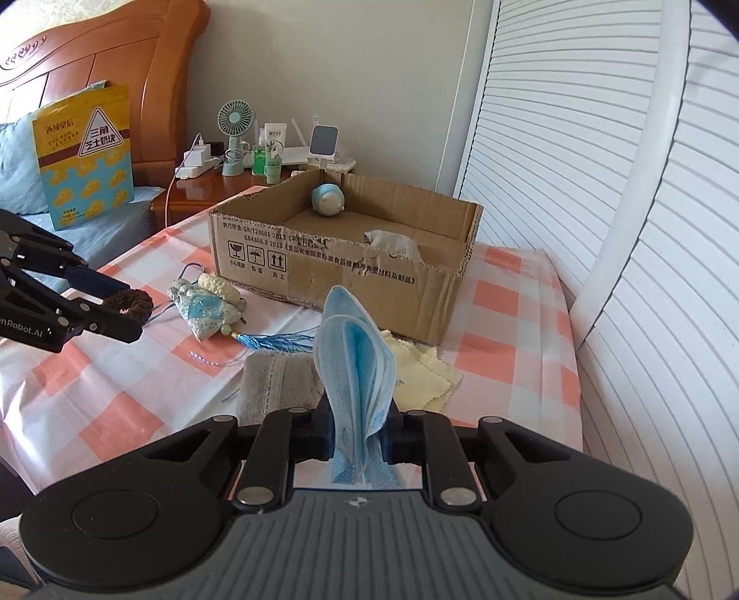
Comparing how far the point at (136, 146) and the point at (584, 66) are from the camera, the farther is the point at (136, 146).
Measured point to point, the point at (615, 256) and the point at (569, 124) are 0.292 meters apart.
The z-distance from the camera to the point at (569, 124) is 0.439 meters.
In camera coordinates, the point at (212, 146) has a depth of 0.867 meters.
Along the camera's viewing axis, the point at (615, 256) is 0.317 meters out.
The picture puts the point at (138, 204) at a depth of 0.707 meters.
